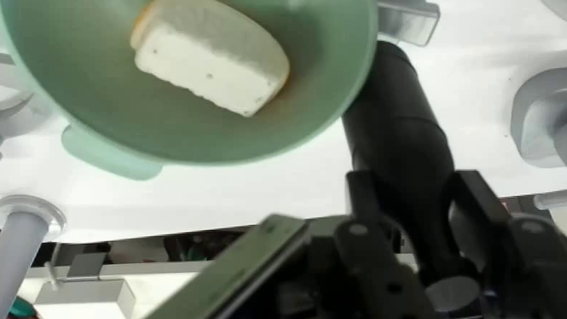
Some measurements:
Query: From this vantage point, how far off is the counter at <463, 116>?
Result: ~29 centimeters
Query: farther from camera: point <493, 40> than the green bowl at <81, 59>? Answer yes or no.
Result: yes
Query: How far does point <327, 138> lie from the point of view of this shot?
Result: ~31 centimeters
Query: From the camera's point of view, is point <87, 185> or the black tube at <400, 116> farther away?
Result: point <87, 185>
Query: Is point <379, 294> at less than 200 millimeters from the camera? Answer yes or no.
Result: yes
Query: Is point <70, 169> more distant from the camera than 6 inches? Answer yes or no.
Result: yes
